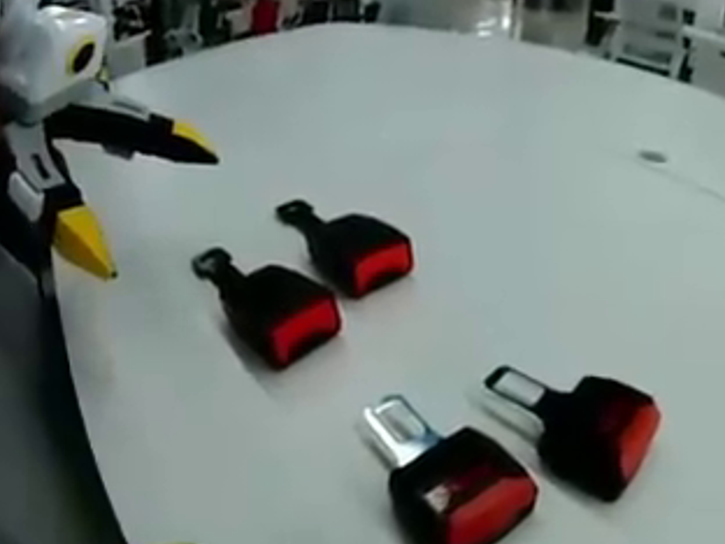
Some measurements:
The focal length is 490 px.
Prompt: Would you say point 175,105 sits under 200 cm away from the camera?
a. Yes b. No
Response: a. Yes

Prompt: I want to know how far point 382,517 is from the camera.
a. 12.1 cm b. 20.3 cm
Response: b. 20.3 cm

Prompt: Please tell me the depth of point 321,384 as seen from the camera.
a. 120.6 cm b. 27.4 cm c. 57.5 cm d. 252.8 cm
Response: b. 27.4 cm

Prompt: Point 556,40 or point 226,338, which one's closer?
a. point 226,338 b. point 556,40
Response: a. point 226,338

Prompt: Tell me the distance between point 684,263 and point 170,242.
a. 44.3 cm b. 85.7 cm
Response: a. 44.3 cm

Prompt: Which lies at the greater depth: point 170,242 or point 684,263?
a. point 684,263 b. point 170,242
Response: b. point 170,242

